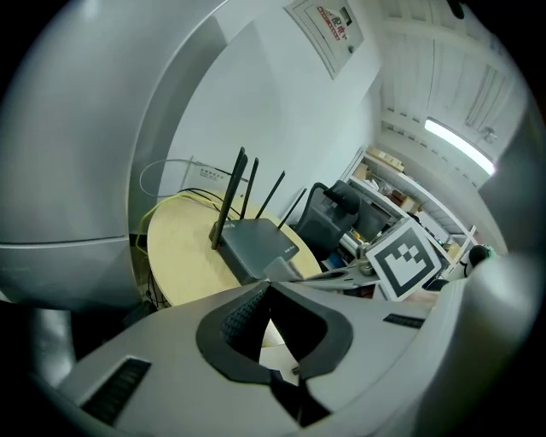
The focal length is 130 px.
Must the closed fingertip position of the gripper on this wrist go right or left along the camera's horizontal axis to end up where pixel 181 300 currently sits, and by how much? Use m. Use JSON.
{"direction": "left", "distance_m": 0.152}

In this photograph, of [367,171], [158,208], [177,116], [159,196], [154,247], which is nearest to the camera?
[154,247]

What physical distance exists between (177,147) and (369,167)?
2711 millimetres

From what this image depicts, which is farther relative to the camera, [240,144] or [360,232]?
[360,232]

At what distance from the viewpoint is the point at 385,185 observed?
190.3cm

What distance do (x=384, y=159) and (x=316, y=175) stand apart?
1.401 meters

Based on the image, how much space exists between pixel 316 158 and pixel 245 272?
95.3cm

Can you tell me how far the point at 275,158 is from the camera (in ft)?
2.290

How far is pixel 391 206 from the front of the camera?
1472mm

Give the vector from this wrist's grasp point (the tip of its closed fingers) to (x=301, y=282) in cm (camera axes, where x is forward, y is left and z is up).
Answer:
(6.4, -3.5, -4.4)

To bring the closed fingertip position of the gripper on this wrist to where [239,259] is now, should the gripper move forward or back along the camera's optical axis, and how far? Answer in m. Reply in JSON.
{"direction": "forward", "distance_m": 0.142}

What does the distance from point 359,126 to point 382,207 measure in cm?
147.6

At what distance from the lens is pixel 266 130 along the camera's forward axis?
0.557m

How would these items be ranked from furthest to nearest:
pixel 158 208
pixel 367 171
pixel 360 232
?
pixel 367 171 → pixel 360 232 → pixel 158 208

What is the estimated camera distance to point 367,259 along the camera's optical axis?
13.8cm

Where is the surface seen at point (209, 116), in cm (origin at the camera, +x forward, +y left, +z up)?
(38.6, 23.5, 37.8)

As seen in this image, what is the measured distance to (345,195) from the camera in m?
0.962

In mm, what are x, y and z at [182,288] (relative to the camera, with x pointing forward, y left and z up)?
(174, 151, -122)

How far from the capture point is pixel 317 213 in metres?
1.036

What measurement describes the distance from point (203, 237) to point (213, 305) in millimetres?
267

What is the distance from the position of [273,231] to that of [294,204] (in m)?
0.129

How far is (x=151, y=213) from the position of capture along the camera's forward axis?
0.268m

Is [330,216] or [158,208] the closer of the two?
[158,208]

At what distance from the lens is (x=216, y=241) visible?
10.05 inches

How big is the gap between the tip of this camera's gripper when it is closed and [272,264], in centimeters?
10.8

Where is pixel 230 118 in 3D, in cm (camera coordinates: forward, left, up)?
(43.5, 16.7, 39.9)

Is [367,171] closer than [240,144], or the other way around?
[240,144]
